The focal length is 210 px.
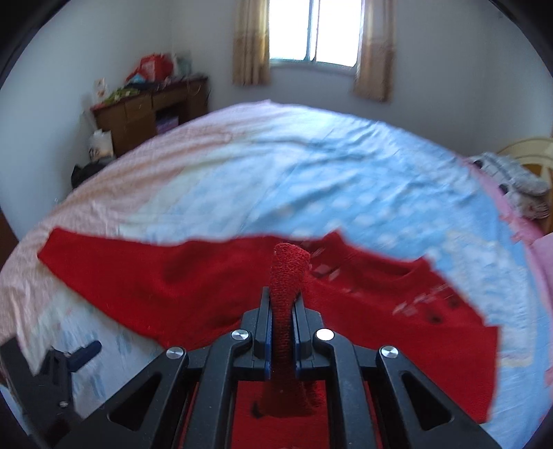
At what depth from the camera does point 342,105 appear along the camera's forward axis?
1.602 metres

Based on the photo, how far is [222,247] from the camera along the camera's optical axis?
0.894ft

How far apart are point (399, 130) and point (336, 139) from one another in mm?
676

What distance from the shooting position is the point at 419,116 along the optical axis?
4.434 ft

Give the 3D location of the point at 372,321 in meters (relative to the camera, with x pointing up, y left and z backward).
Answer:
(-0.091, -0.103, -0.202)

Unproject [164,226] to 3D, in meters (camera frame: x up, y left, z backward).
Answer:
(0.018, 0.185, -0.310)

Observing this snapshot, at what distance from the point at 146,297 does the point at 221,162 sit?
363 millimetres

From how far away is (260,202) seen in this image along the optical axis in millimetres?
352

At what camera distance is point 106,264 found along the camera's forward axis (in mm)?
237

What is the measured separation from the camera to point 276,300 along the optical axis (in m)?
0.096

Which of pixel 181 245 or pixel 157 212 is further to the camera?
pixel 157 212

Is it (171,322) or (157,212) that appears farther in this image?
(157,212)

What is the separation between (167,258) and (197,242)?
0.049 m

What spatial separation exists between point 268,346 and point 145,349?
0.191 meters

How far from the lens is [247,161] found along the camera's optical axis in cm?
47.4

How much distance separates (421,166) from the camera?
0.564 metres

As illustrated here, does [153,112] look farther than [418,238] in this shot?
Yes

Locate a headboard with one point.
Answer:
[528, 152]
